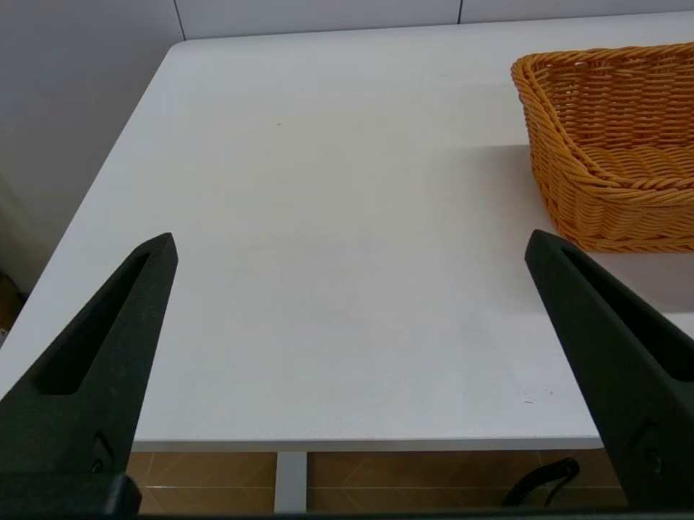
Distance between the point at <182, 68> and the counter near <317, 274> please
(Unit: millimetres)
Approximately 417 millimetres.

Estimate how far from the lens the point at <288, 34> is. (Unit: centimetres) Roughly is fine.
Around 68 centimetres.

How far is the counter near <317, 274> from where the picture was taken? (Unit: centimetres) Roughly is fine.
About 36 centimetres from the camera.

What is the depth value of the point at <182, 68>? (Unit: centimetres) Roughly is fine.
61 centimetres or so.

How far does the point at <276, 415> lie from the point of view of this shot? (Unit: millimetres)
Maybe 283 millimetres.

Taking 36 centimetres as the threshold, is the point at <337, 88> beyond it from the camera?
Yes

